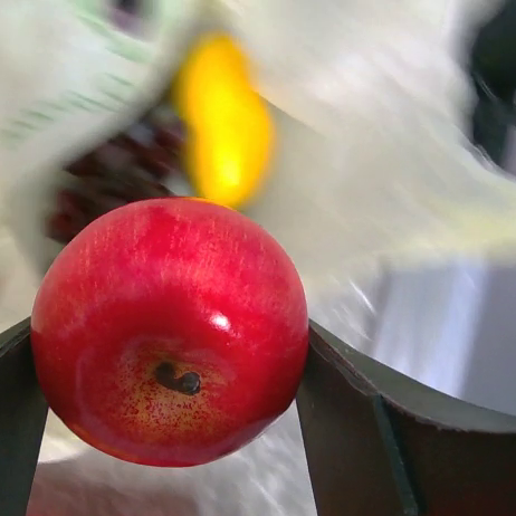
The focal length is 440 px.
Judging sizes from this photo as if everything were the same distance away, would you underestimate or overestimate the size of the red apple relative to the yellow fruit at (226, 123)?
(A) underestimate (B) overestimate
B
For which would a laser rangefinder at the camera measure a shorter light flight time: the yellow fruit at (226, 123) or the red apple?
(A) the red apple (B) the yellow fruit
A
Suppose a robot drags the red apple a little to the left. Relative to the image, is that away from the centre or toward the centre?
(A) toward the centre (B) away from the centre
B
